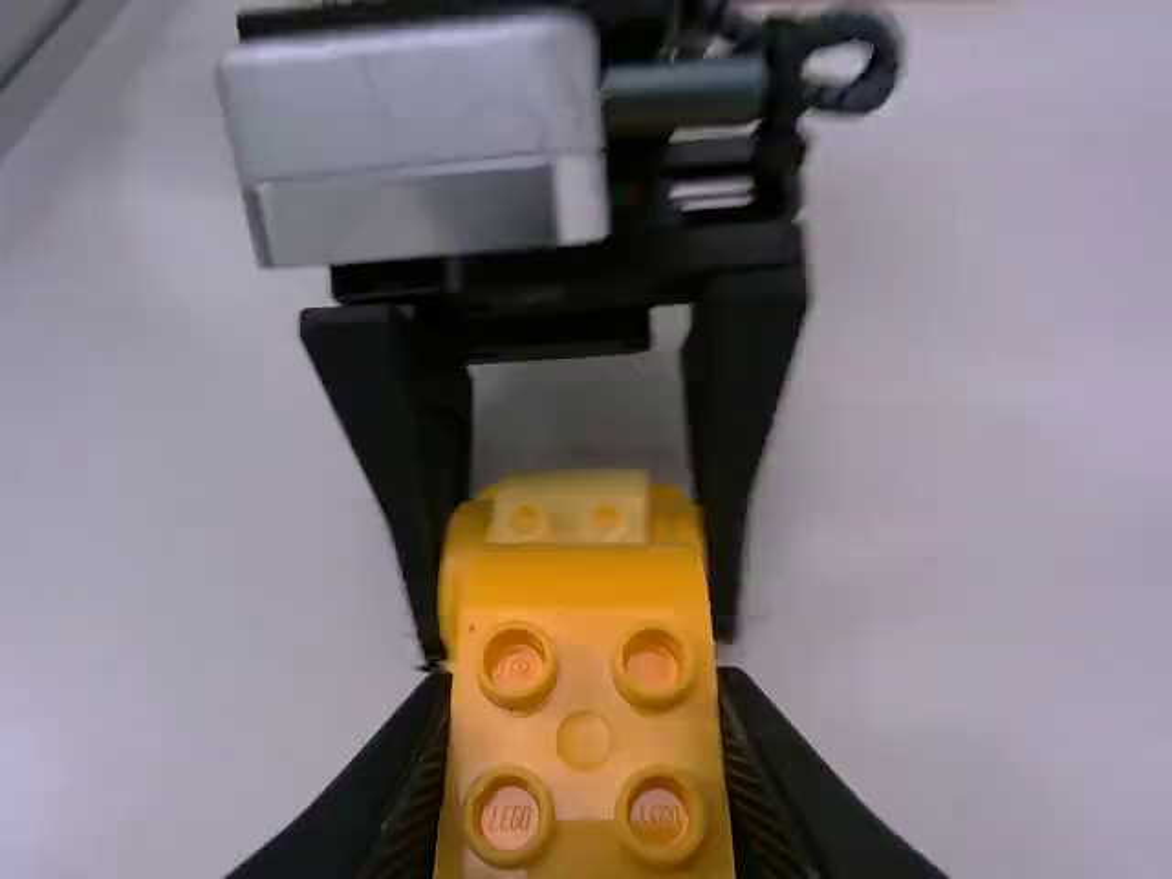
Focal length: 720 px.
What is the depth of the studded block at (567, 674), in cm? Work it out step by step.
True size ≈ 3.2 cm
Endpoints: (453, 674), (716, 674)
Size in the image = 716 - 453 = 263 px
Distance from the camera = focal length * true size / size in the image = 720 * 3.2 / 263 = 8.8 cm
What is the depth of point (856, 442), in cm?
20.4
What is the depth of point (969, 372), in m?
0.217
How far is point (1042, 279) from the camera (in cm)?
23.9
